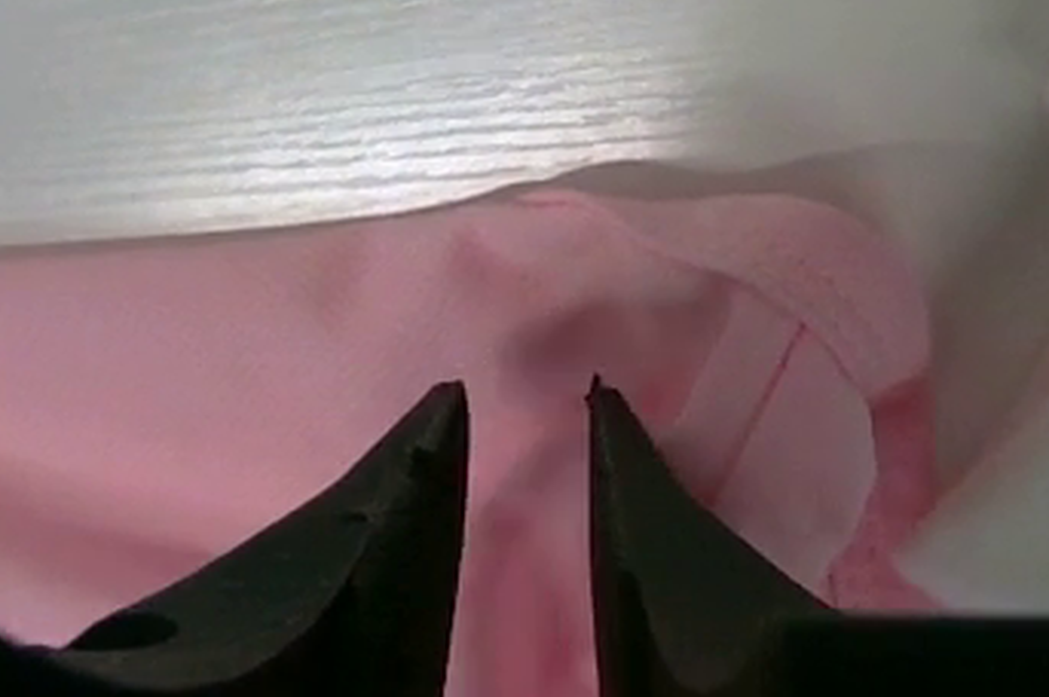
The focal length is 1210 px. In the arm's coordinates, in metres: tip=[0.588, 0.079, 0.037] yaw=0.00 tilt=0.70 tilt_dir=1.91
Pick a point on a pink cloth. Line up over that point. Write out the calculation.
Pink cloth: pixel (16, 435)
Where the gripper would land: (541, 394)
Error right in the picture ≈ -0.082 m
Error up in the picture ≈ -0.013 m
Picture right, in the arm's axes = (cos(yaw), sin(yaw)) = (cos(0.00), sin(0.00)) = (1.000, 0.000)
Picture up, in the arm's axes = (-sin(yaw), cos(yaw)) = (0.000, 1.000)
Move = error right × picture right + error up × picture up = -0.082 × (1.000, 0.000) + (-0.013) × (0.000, 1.000) = (-0.082, -0.013) m
New position = tip + move = (0.588, 0.079) + (-0.082, -0.013) = (0.506, 0.066) m
Length of the move = √((-0.082)² + (-0.013)²) = 0.083 m
Lined up already (within 0.02 m)? 0.083 ≥ 0.02, so no
